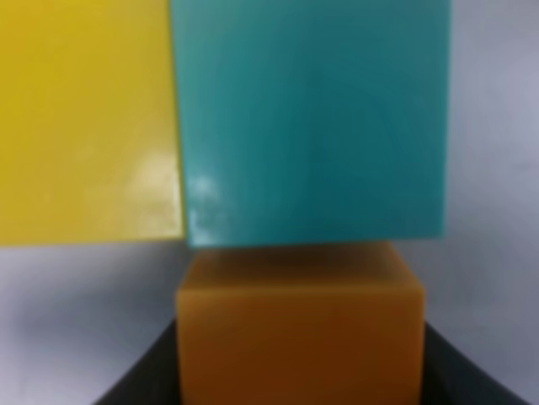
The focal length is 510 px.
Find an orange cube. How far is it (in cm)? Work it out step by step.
Position in the image: (299, 325)
Edges: (177, 323), (424, 323)
Apparent size = 424 - 177 = 247 px
True size ≈ 4.1 cm
Distance = focal length · true size / apparent size = 510 · 4.1 / 247 = 8.5 cm
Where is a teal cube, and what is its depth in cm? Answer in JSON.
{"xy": [312, 117], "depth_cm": 7.4}
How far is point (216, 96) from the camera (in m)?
0.074
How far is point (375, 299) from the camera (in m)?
0.084
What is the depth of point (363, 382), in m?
0.087
